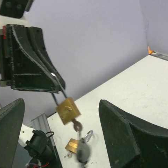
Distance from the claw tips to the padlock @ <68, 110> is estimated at 42 mm.
